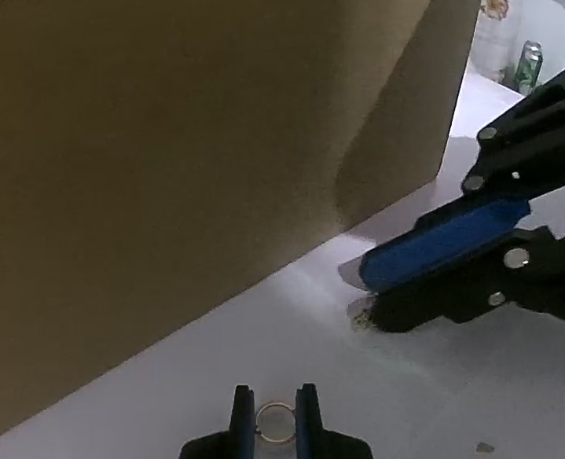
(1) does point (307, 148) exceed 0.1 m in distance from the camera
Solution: yes
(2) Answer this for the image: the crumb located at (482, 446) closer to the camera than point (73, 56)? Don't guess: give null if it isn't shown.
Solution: no
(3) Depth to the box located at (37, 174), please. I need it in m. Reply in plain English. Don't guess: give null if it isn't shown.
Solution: The z-distance from the camera to the box located at (37, 174) is 0.087 m.
